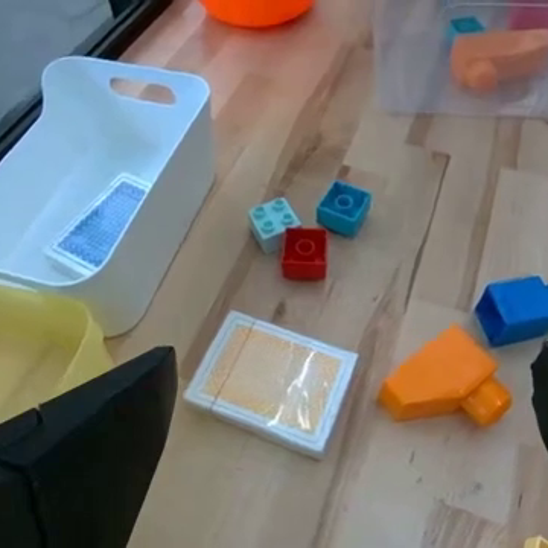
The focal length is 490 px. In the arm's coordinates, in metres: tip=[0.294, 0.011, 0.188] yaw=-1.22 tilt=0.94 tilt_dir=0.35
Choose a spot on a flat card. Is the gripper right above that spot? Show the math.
Flat card: at (271, 379)
Going straight down, the gripper lands at: (326, 511)
Offset right in the image ≈ -0.033 m
Offset up in the image ≈ 0.073 m
Image right, in the arm's axes = (cos(yaw), sin(yaw)) = (cos(-1.22), sin(-1.22)) = (0.344, -0.939)
Image up, in the arm's axes = (-sin(yaw), cos(yaw)) = (0.939, 0.344)
Move = offset right × image right + offset up × image up = -0.033 × (0.344, -0.939) + 0.073 × (0.939, 0.344) = (0.057, 0.056) m
Goal = tip + move = (0.294, 0.011) + (0.057, 0.056) = (0.351, 0.067) m
Length of the move = √(0.057² + 0.056²) = 0.080 m
Lined up (within 0.02 m)? 0.080 ≥ 0.02, so no
